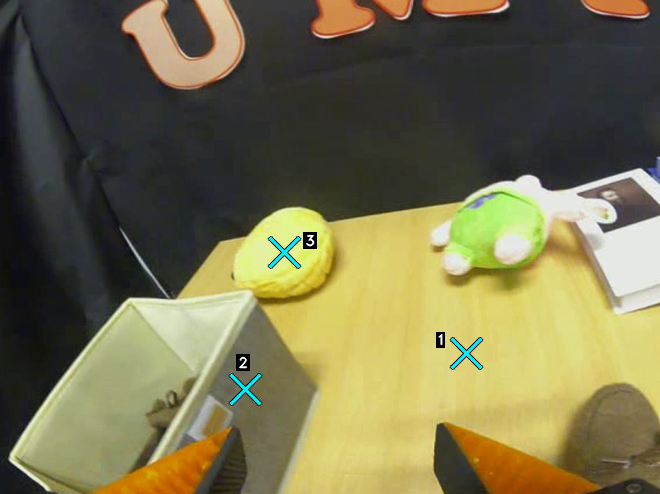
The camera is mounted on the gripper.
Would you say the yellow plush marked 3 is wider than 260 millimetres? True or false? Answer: False
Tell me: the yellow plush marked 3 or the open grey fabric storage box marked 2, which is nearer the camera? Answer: The open grey fabric storage box
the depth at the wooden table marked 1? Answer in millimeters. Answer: 395 millimetres
